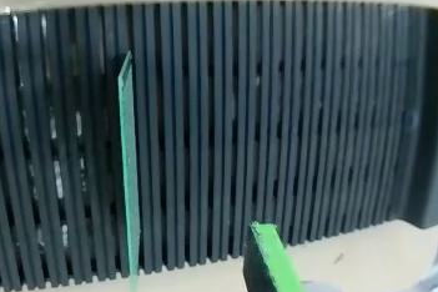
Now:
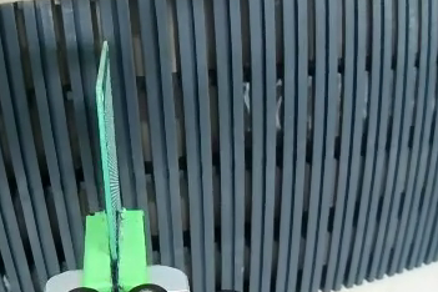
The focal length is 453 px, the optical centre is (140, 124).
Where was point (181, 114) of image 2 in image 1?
[186, 98]
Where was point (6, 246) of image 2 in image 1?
[44, 205]
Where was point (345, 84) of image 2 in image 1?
[305, 79]
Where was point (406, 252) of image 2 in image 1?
[356, 214]
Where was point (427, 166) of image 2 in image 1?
[369, 146]
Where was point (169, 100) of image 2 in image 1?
[178, 87]
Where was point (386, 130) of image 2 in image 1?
[337, 115]
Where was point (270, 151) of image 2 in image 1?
[250, 128]
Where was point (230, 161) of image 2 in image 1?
[221, 136]
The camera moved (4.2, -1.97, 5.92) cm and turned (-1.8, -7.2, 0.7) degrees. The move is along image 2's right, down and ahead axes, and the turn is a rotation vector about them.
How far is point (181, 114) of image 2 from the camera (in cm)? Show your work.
Match in image 1: (186, 98)
Lens distortion: small
With the camera's turn undone = (186, 98) rotated by (1.8, 7.2, -0.7) degrees = (244, 82)
Shift in x = 244 - 181 = 63 px
Pixels from centre = 244 - 140 = 104 px
Depth = (focal length × move right - pixels from centre × move ahead) / shift = (453 × 4.2 - 104 × 5.92) / 63 = (1902.6 - 615.68) / 63 = 1286.92 / 63 = 20.4 cm
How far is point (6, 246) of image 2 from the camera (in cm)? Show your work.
Match in image 1: (44, 205)
Lens distortion: too large to triangulate
Estimated depth ≈ 21.2 cm
